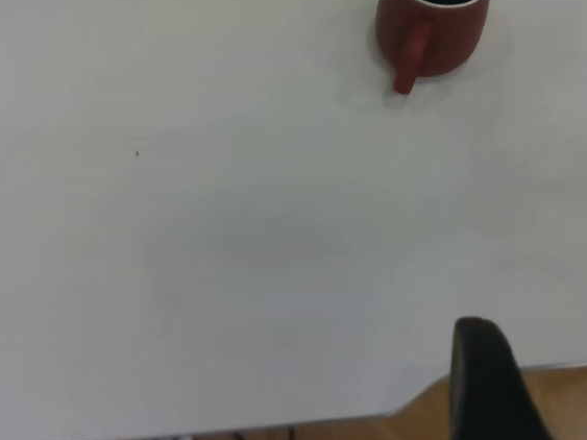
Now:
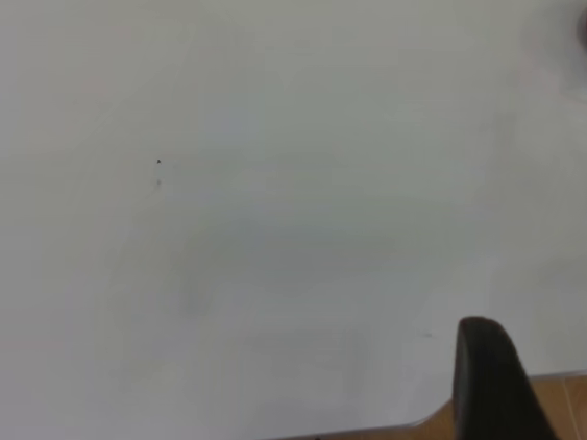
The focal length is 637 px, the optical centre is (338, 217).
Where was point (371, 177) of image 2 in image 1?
[354, 167]
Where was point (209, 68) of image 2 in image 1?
[191, 50]
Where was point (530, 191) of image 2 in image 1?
[510, 185]
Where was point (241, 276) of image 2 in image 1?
[220, 263]
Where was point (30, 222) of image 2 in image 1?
[5, 202]
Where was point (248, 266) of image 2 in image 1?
[228, 253]
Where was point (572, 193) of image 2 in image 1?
[552, 188]
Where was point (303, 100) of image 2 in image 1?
[288, 87]
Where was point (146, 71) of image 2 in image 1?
[127, 51]
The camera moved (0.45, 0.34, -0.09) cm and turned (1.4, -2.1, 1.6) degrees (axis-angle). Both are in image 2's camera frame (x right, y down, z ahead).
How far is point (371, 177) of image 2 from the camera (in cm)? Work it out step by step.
In image 1: (354, 167)
Lens distortion: small
Corrected for the turn = (354, 167) rotated by (-1.4, 2.1, -1.6) degrees = (376, 182)
Shift in x = 376 − 371 = 5 px, too small to triangulate
Estimated depth ≈ 53.3 cm
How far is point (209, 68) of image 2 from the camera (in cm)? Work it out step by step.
In image 1: (191, 50)
Lens distortion: small
Corrected for the turn = (191, 50) rotated by (-1.4, 2.1, -1.6) degrees = (212, 72)
Shift in y = 72 − 68 = 4 px, too small to triangulate
Estimated depth ≈ 58.1 cm
